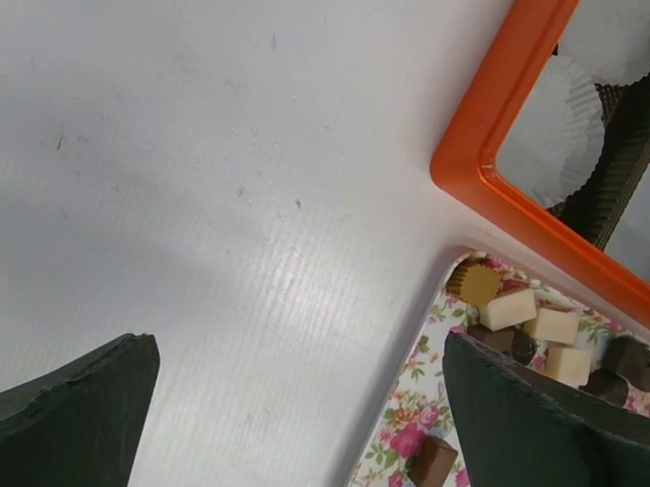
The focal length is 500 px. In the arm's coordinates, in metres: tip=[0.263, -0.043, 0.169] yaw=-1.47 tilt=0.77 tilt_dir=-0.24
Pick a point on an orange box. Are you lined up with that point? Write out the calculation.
Orange box: pixel (466, 176)
Going straight down, the gripper lands at: (218, 272)
Offset right in the image: about 0.136 m
Offset up in the image: about 0.056 m
Image right, in the arm's axes = (cos(yaw), sin(yaw)) = (cos(-1.47), sin(-1.47)) = (0.101, -0.995)
Image up, in the arm's axes = (-sin(yaw), cos(yaw)) = (0.995, 0.101)
Move = offset right * image right + offset up * image up = 0.136 * (0.101, -0.995) + 0.056 * (0.995, 0.101) = (0.069, -0.130) m
Target = tip + move = (0.263, -0.043) + (0.069, -0.130) = (0.332, -0.173) m
Length of the move = sqrt(0.069^2 + (-0.130)^2) = 0.147 m
Lined up (within 0.02 m)? 0.147 >= 0.02, so no
